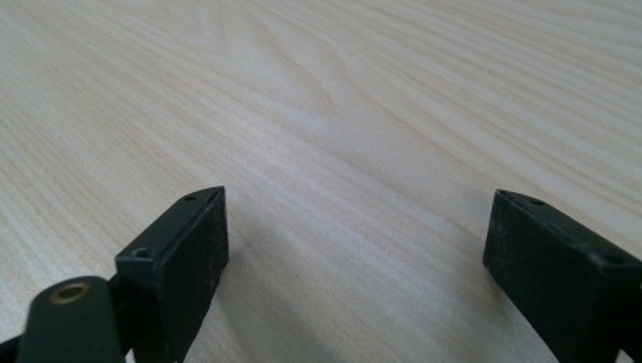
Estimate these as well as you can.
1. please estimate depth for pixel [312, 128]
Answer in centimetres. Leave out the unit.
12.9
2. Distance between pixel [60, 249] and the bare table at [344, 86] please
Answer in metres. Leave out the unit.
0.112
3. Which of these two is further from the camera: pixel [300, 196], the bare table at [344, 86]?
bare table at [344, 86]
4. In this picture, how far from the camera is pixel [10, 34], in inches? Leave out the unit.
6.2
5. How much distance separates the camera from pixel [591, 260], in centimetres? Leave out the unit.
5.9
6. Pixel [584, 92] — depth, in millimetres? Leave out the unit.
137
